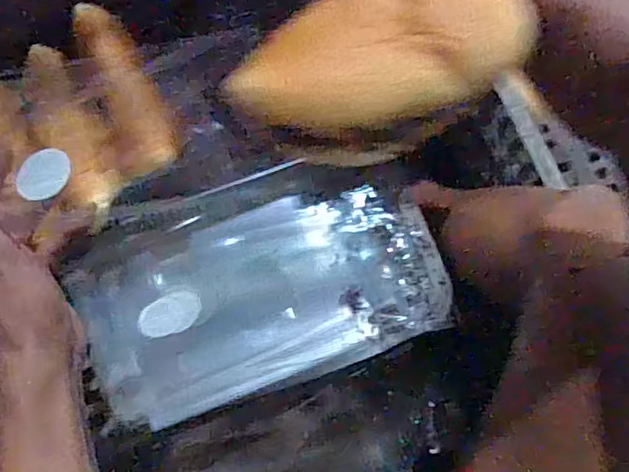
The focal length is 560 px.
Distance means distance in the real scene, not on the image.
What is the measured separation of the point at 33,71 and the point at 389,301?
354 millimetres

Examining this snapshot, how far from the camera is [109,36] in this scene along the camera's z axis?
1.490 feet

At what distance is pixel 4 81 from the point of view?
1.455 feet

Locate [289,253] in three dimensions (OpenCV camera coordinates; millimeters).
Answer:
(-22, 16, 496)

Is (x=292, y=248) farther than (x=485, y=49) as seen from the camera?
Yes

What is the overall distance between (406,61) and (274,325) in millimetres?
316

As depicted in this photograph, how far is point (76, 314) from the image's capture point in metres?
0.45

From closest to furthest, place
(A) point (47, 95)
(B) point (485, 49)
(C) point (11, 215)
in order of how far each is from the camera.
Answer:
(B) point (485, 49) → (C) point (11, 215) → (A) point (47, 95)

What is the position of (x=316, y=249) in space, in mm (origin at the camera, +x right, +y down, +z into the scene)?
(2, 12, 494)

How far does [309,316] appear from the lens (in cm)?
48.9

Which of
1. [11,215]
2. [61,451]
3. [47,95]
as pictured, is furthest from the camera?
[47,95]

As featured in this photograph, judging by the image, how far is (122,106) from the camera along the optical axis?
45.6cm

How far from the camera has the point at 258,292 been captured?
1.621ft

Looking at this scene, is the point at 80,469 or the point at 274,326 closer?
the point at 80,469

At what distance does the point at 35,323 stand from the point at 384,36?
23.3 cm

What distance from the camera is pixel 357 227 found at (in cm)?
49.4

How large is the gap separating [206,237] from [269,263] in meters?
0.06

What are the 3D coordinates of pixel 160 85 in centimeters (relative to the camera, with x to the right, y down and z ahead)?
(-12.9, -12.6, 46.8)

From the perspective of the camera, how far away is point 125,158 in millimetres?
457

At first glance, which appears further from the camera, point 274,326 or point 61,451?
point 274,326

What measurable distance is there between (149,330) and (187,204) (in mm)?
112

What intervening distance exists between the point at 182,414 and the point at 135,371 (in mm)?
55

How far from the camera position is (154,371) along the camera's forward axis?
18.63 inches
